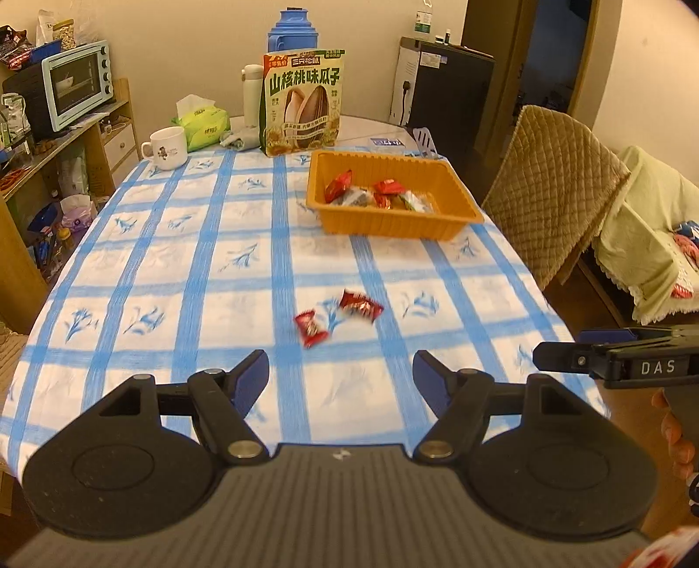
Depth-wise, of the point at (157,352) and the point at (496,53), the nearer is the point at (157,352).
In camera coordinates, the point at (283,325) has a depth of 0.377 m.
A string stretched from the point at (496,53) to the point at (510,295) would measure 2.709 m.
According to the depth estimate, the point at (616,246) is 1.386 m from the camera.
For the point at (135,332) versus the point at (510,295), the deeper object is the point at (510,295).
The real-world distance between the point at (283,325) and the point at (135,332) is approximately 0.190 m.
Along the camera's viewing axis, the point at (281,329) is 0.372 m out.
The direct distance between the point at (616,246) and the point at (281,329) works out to 1.965 m.
